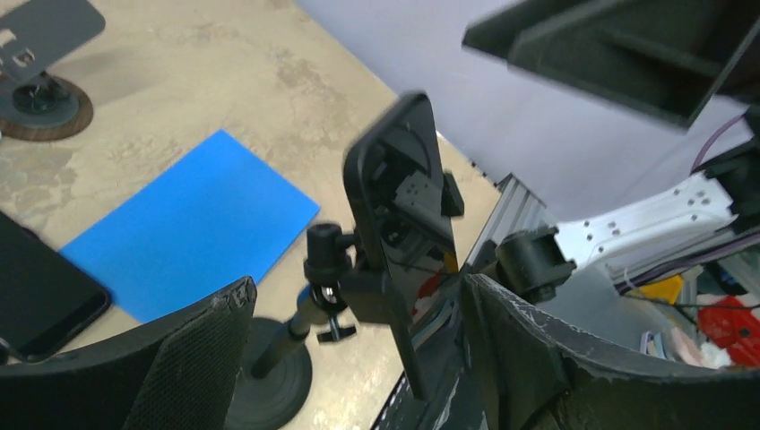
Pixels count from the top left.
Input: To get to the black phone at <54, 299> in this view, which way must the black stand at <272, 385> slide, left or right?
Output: left
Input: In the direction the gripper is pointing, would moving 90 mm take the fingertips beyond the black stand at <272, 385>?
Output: Yep
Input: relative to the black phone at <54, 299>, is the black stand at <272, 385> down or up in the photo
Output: down
